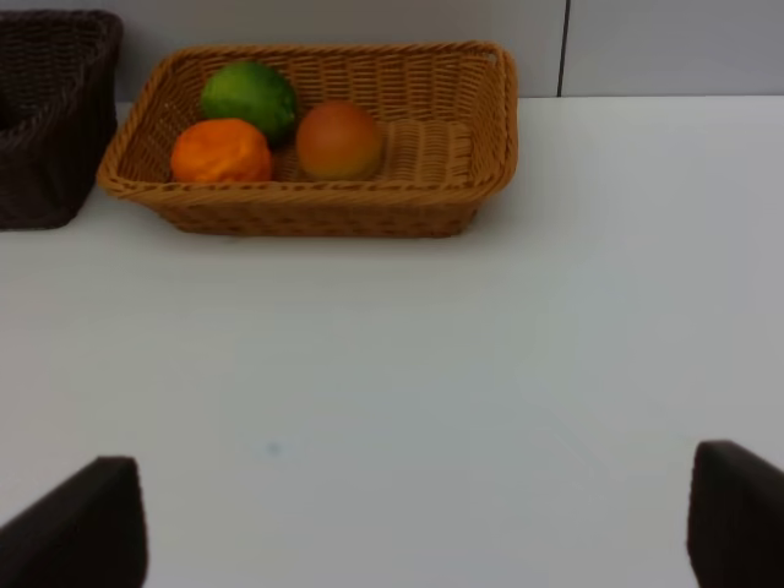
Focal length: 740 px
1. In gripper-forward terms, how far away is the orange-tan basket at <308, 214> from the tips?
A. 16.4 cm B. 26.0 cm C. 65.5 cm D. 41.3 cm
D
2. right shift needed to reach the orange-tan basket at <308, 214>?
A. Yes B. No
B
